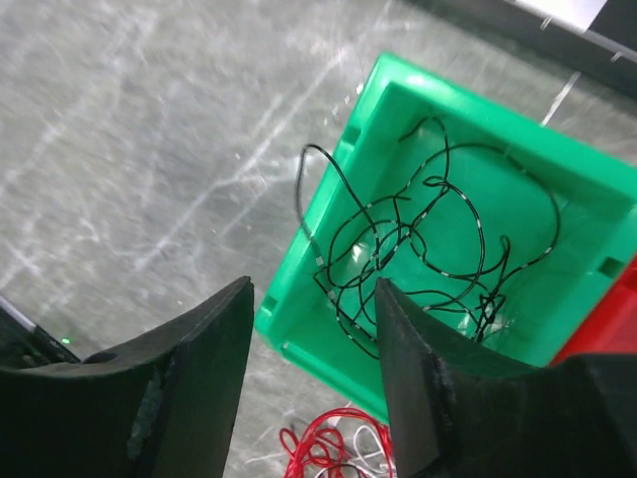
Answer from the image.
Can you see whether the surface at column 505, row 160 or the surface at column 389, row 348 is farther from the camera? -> surface at column 505, row 160
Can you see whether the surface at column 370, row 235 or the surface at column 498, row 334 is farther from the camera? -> surface at column 370, row 235
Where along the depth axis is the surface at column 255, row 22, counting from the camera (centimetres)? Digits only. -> 25.5
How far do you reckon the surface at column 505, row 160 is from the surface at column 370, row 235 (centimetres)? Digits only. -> 8.9
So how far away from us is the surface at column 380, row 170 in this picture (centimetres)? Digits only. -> 23.0
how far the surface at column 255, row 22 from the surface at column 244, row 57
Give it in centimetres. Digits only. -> 2.2
